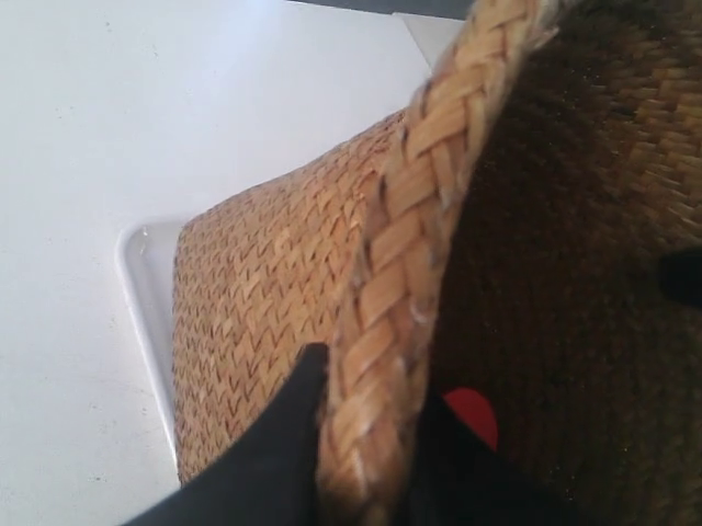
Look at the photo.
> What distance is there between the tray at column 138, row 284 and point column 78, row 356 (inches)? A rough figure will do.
2 inches
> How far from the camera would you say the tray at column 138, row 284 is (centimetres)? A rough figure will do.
37 centimetres
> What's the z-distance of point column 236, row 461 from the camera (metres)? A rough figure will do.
0.07 metres
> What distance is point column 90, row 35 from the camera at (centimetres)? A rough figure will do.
45 centimetres
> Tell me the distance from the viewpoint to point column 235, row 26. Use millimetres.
561 millimetres
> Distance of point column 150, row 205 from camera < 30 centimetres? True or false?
false
